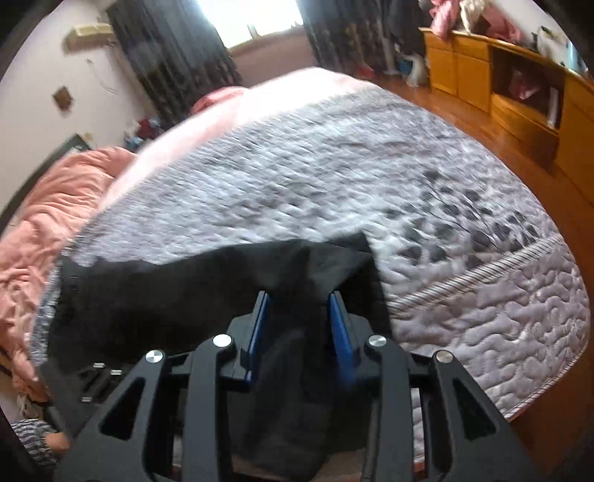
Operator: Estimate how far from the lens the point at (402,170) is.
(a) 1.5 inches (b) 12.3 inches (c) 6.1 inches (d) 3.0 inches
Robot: b
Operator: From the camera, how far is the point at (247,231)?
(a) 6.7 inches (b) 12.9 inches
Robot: b
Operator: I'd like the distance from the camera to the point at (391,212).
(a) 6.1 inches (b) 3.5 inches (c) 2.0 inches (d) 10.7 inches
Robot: d
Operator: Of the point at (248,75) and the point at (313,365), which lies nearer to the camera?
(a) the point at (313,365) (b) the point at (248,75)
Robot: a
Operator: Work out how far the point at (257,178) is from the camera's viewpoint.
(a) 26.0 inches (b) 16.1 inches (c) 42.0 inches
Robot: b
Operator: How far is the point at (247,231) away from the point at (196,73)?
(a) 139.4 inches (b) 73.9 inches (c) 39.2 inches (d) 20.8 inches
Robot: a
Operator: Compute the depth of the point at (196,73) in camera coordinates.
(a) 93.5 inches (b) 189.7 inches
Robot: a
